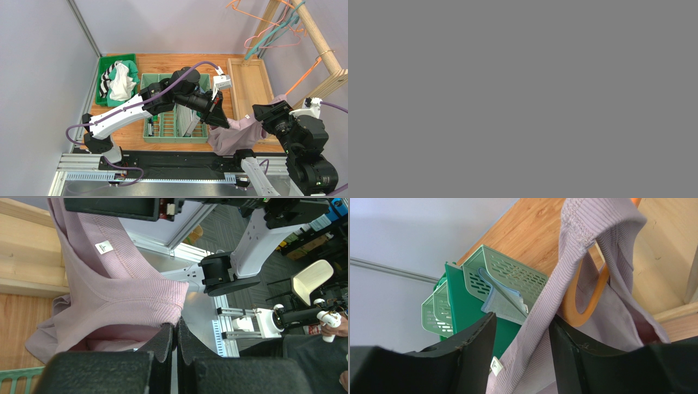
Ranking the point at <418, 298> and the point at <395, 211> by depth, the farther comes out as the point at <418, 298>.
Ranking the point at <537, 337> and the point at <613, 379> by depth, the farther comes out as the point at <537, 337>.
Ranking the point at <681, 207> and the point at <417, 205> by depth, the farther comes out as the point at <417, 205>.
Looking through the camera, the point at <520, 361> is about 128 millimetres away.
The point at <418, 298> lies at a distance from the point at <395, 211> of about 484 millimetres.
